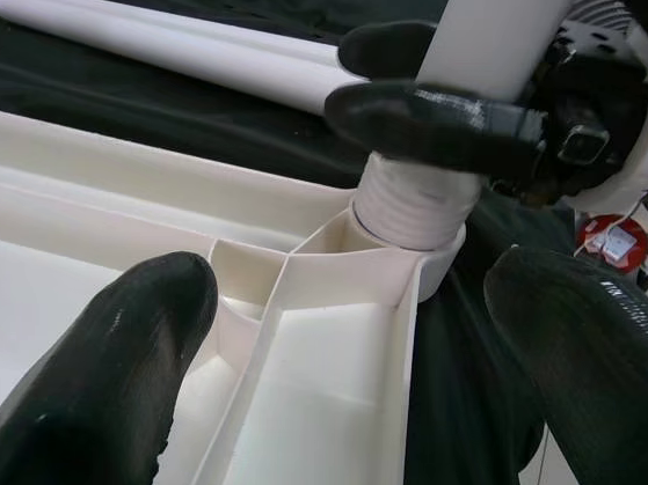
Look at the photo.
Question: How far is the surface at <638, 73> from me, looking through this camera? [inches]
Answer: 6.0 inches.

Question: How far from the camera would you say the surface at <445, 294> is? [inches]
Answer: 10.9 inches.

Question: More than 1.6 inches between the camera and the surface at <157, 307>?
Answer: Yes.

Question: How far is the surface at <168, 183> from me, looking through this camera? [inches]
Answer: 9.9 inches.

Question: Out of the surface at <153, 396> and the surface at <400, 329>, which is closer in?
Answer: The surface at <153, 396>.

